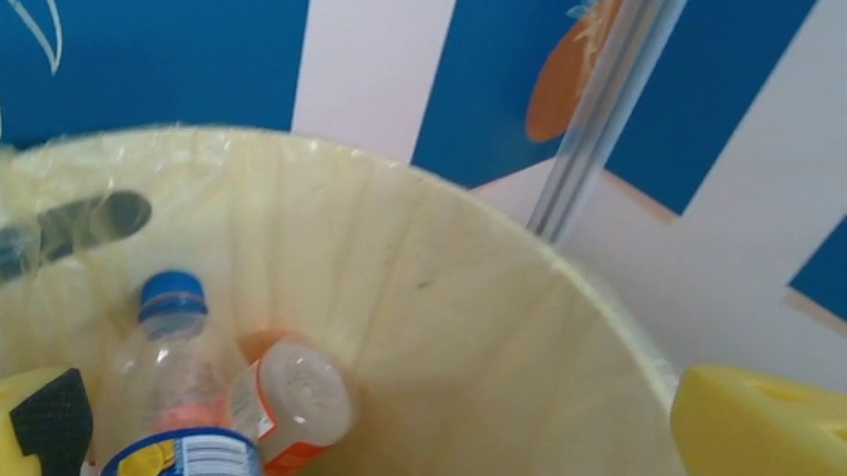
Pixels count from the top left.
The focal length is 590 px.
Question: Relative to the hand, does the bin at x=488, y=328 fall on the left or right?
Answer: right

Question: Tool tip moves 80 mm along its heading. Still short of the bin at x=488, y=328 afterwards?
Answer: Yes

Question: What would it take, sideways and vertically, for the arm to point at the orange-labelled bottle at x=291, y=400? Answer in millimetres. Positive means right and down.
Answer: (-41, 152)

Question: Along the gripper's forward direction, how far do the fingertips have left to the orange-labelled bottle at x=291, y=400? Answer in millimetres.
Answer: 143

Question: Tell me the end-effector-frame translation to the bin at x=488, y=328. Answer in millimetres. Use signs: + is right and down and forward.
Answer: (51, 104, 140)

